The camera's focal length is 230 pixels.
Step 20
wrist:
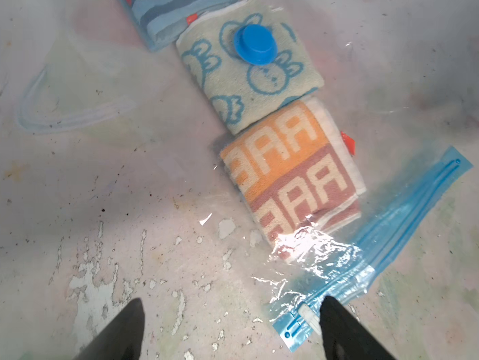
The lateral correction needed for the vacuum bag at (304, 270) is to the right.
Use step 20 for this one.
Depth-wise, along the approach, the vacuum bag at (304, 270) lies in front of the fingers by 4.8 inches.
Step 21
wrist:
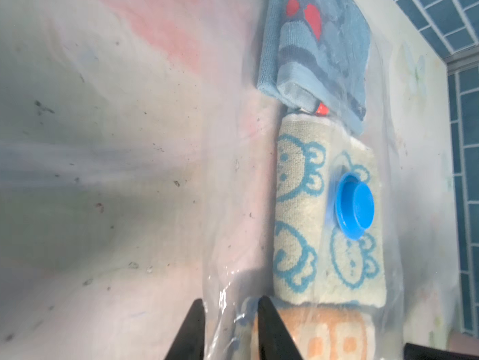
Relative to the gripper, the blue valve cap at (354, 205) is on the right.
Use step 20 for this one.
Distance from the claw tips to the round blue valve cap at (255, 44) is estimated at 9.9 inches.
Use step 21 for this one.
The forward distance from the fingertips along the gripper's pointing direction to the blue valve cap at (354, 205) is 3.4 inches.
